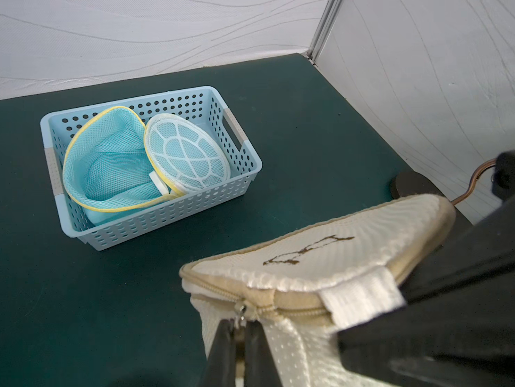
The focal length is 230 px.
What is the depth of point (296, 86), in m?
0.668
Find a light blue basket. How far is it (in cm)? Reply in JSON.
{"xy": [199, 103], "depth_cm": 47.9}
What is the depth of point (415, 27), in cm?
54.8
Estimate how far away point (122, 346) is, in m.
0.310
